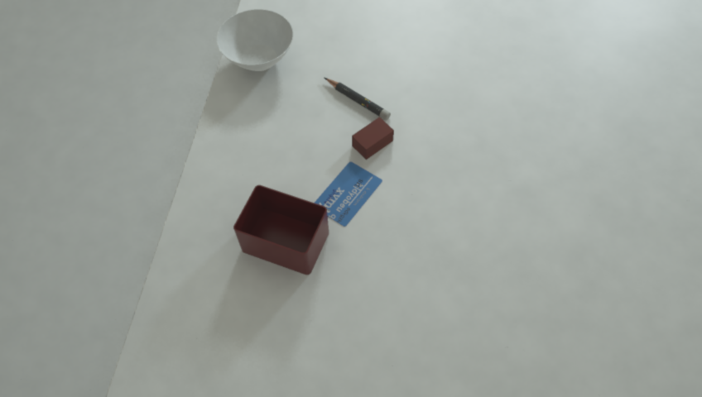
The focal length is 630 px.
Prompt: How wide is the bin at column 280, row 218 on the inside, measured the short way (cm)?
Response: 6.4

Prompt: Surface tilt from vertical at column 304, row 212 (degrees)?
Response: 0

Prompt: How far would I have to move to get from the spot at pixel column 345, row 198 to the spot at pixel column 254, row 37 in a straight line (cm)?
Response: 30.6

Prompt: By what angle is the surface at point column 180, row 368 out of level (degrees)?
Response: 0

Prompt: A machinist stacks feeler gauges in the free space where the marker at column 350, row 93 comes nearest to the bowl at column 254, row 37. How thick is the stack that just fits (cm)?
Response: 6.4

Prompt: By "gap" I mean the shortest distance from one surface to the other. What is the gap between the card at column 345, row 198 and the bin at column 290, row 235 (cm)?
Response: 1.5

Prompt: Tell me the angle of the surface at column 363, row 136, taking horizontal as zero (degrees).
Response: 0

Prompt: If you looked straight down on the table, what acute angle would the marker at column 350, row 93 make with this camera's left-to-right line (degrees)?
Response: 39

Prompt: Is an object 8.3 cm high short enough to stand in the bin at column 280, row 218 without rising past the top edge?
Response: no

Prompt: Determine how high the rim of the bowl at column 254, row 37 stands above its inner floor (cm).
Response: 4.3

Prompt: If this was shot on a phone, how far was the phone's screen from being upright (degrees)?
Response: 59

